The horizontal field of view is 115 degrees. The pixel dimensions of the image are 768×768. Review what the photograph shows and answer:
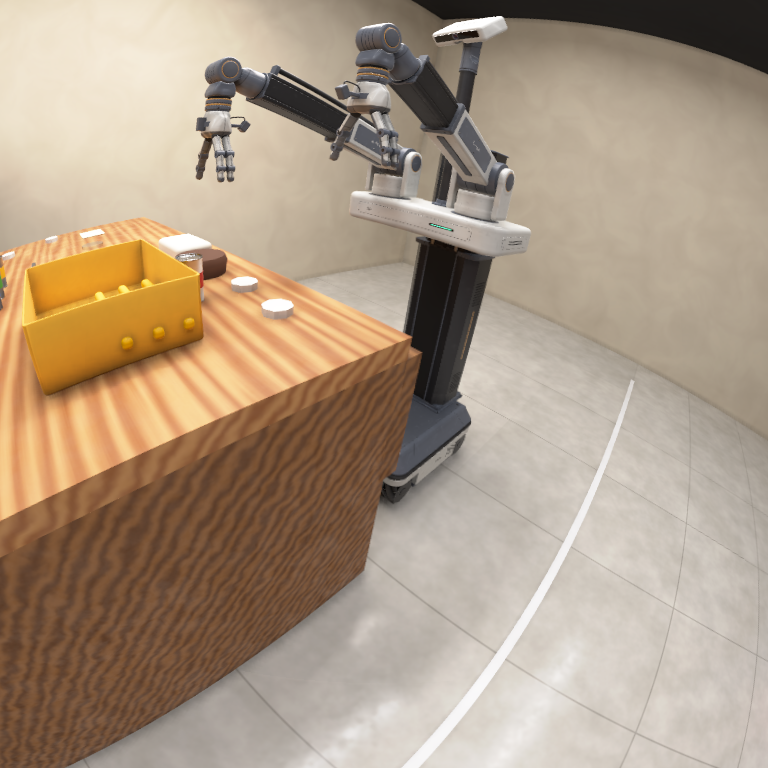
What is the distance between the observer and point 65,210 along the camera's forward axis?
164.2 centimetres

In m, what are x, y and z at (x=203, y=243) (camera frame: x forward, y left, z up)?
(0.987, 0.533, 0.415)

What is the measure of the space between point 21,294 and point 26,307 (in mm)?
522

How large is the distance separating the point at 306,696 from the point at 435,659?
15.91 inches

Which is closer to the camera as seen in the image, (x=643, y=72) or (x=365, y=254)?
(x=643, y=72)

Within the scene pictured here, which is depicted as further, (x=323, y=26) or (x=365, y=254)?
(x=365, y=254)

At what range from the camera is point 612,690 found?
0.819m

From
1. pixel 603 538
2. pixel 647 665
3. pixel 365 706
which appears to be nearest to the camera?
pixel 365 706

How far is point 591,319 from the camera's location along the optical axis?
3.333m

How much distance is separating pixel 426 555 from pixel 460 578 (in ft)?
0.500

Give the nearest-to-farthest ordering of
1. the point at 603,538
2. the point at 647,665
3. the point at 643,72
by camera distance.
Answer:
the point at 647,665 → the point at 603,538 → the point at 643,72

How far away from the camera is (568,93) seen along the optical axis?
8.449ft

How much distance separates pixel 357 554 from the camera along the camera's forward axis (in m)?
1.072

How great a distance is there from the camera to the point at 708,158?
199.7cm

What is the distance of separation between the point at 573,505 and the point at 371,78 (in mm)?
1767

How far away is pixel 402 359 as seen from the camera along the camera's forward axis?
74.0cm

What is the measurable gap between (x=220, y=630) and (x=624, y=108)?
427.6cm

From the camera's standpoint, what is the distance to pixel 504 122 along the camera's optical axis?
10.232 feet

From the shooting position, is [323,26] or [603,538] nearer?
[603,538]

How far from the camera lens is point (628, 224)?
9.053 feet

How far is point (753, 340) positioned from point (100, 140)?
5262 mm

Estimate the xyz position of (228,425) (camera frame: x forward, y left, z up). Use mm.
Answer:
(471, 205, -55)

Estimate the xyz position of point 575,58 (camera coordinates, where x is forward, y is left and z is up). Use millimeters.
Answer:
(2348, -1817, 3088)
